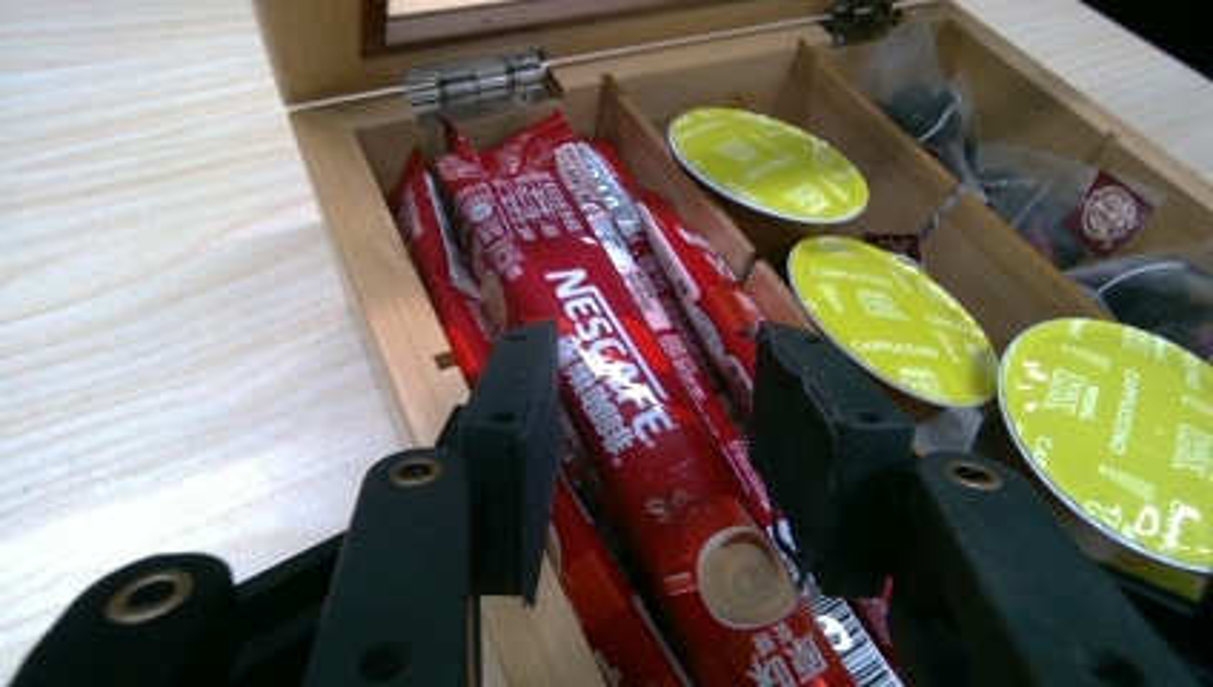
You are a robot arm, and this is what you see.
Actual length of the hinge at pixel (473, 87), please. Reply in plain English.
0.035 metres end to end.
